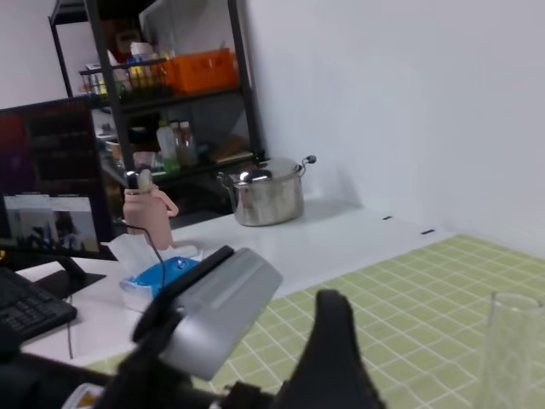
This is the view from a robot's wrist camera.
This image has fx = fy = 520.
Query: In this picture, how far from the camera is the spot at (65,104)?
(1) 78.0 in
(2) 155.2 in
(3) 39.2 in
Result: (3)
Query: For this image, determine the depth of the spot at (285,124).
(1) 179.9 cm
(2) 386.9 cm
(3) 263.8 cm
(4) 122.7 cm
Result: (1)
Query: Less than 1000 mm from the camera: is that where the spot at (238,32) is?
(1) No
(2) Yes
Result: (1)
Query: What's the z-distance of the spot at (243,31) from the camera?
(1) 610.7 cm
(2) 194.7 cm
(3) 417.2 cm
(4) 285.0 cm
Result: (2)
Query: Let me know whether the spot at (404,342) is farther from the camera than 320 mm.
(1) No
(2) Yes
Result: (2)
